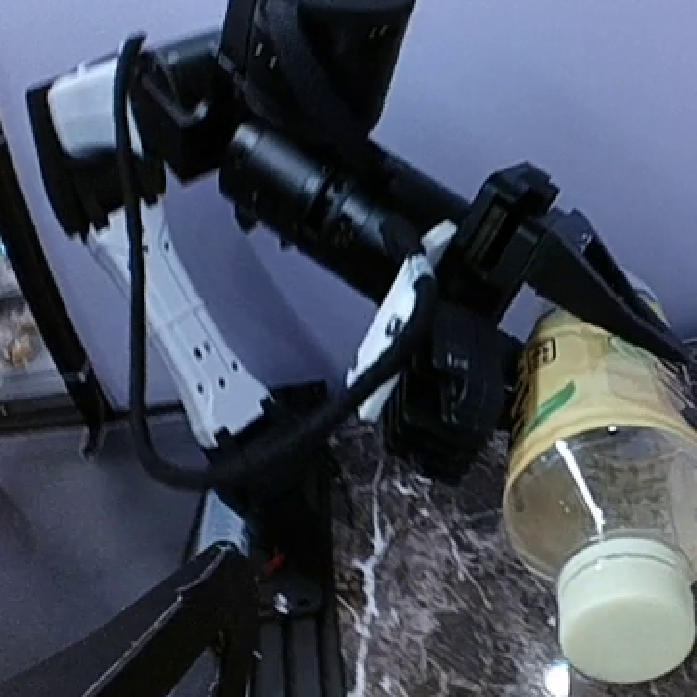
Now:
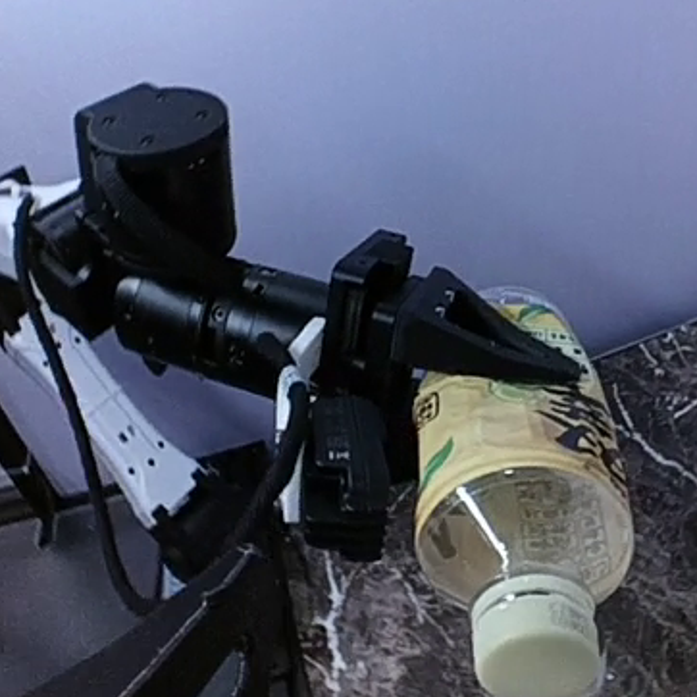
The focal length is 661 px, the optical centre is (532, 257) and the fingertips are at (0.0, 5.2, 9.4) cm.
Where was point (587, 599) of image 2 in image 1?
[688, 571]
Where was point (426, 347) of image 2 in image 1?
[562, 279]
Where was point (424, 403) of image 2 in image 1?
[538, 346]
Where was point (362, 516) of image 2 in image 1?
[465, 434]
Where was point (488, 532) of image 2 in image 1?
[583, 489]
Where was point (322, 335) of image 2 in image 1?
[451, 241]
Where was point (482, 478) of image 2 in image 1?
[600, 429]
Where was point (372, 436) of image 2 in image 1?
[493, 354]
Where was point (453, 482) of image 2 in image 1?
[573, 426]
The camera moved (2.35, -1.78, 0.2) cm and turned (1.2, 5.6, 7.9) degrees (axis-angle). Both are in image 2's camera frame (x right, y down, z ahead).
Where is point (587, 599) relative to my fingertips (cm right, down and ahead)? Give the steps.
In image 1: (688, 571)
Lens distortion: too large to triangulate
Depth ≈ 14.8 cm
Right of the camera ≈ 1.4 cm
Down from the camera ≈ 8.4 cm
From the fingertips = (right, down, depth) - fingertips = (1.4, 8.4, 14.8) - (0.0, 5.2, 9.4) = (1.4, 3.2, 5.4) cm
Is that point where the fingertips would close? no
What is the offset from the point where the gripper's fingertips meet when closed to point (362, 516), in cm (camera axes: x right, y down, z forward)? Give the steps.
In image 1: (465, 434)
Lens distortion: too large to triangulate
Depth ≈ 17.4 cm
Right of the camera ≈ -4.8 cm
Down from the camera ≈ 7.4 cm
From the fingertips = (right, down, depth) - fingertips = (-4.8, 7.4, 17.4) - (0.0, 5.2, 9.4) = (-4.8, 2.2, 8.0) cm
Is that point where the fingertips would close? no
